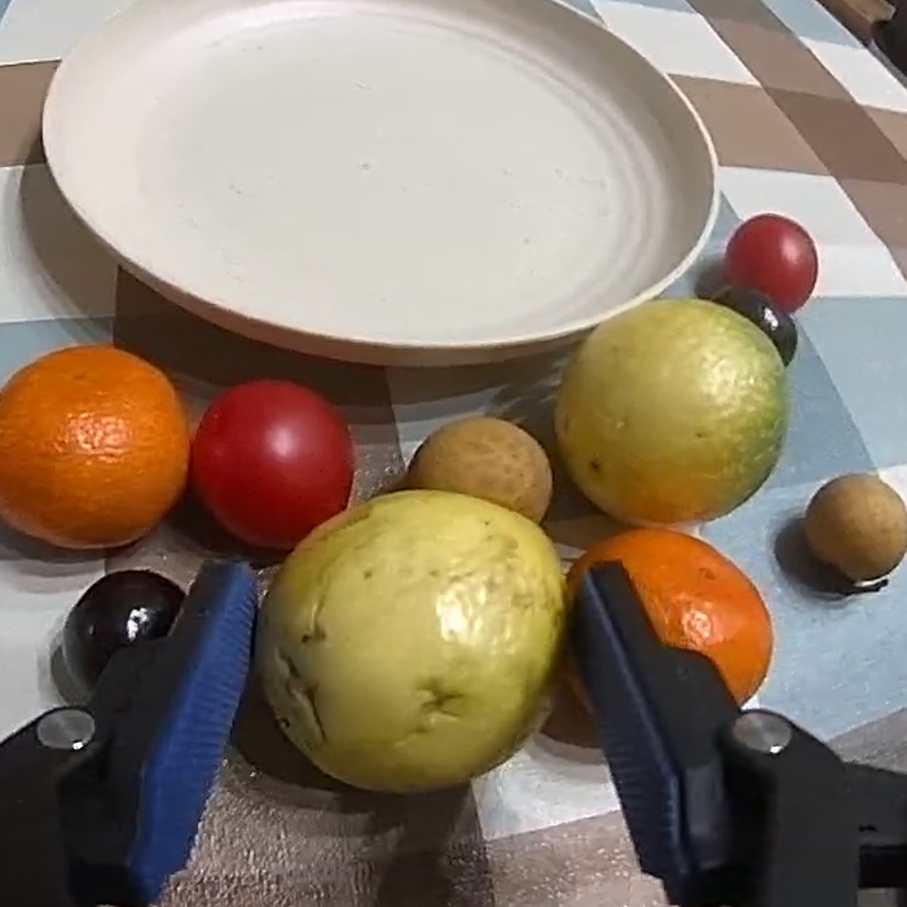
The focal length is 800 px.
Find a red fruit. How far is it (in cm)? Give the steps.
Position in the image: (274, 462)
Edge pixels: (208, 510), (334, 410)
Size in the image = sqrt((334 - 208)**2 + (510 - 410)**2) = 161 px
Actual size ~ 3.0 cm
Distance from the camera = focal length * actual size / size in the image = 800 * 3.0 / 161 = 14.9 cm
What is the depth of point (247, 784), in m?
0.128
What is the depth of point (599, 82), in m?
0.268
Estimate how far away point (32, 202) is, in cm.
20.9
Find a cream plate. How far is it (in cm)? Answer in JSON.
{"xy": [374, 158], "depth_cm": 23.5}
